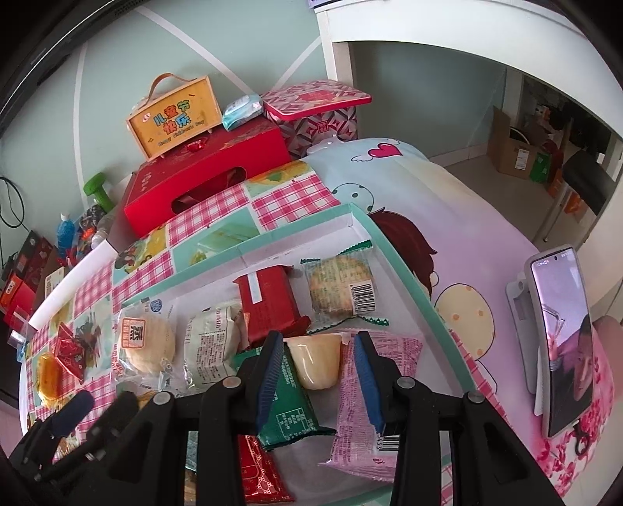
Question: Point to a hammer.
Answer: I don't see any hammer in this image.

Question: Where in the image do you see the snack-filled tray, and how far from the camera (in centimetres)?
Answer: x=405, y=268, 18.1 cm

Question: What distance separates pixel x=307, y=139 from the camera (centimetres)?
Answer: About 47.4 cm.

